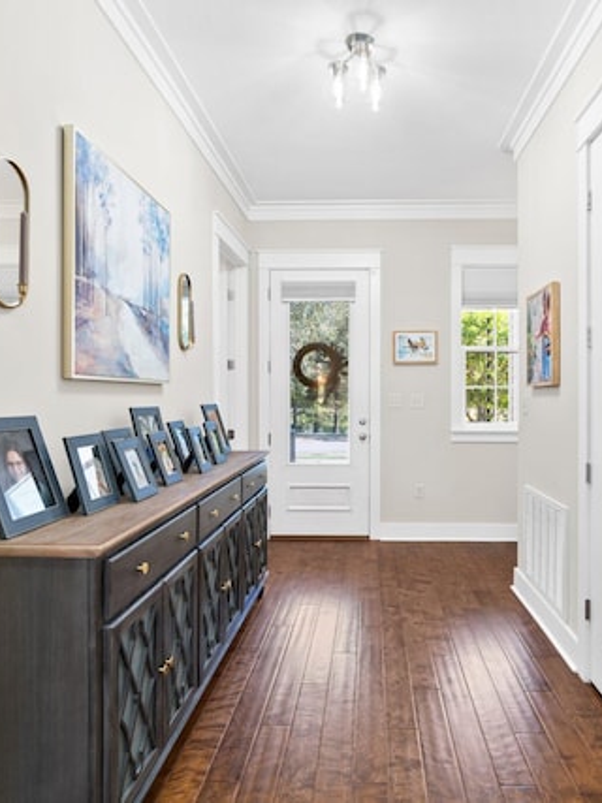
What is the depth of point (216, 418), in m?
3.518
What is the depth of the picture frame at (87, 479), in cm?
185.7
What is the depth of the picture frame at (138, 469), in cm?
204.9
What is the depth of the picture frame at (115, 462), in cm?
199.6
